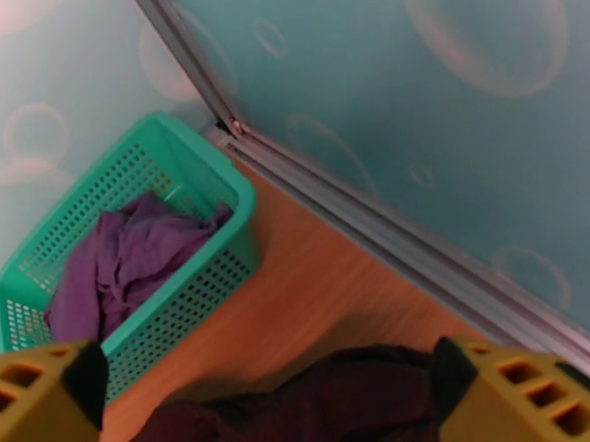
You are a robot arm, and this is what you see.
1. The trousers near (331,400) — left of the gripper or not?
Nope
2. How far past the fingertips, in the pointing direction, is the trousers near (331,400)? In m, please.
Roughly 0.079 meters ahead of the tips.
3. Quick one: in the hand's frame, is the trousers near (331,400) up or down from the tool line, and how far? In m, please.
Go 0.164 meters down.
